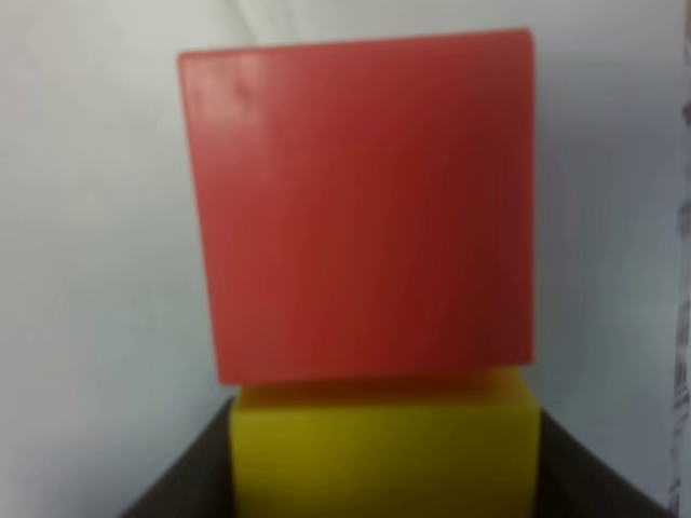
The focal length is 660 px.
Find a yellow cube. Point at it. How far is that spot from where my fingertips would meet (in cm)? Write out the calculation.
Where the fingertips would meet: at (361, 423), depth ≈ 12.0 cm
Yellow cube: at (383, 448), depth ≈ 9.1 cm
Ahead = object depth - fingertip depth = 9.1 - 12.0 = -2.9 cm
Right of the fingertips ≈ 0.3 cm
Down from the fingertips ≈ -0.4 cm
Total distance = sqrt(ahead^2 + right^2 + down^2) = sqrt((-2.9)^2 + 0.3^2 + (-0.4)^2) = 2.9 cm
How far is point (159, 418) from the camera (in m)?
0.106
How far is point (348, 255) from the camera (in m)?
0.080
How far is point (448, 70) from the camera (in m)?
0.074
